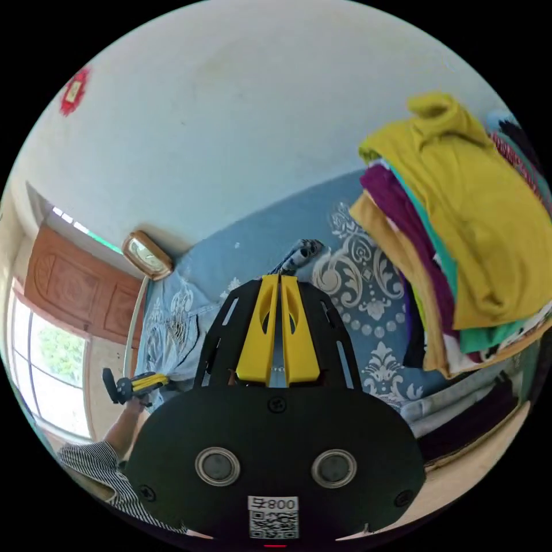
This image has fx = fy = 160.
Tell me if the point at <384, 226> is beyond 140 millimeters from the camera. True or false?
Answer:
True.
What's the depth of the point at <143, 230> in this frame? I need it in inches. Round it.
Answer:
Approx. 31 inches.
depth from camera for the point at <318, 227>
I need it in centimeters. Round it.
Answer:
Approx. 44 centimeters.
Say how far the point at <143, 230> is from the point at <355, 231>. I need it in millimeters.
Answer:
Approx. 1111 millimeters.
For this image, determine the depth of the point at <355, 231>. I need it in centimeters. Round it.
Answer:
Approx. 37 centimeters.
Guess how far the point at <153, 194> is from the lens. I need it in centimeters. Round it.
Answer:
Approx. 56 centimeters.
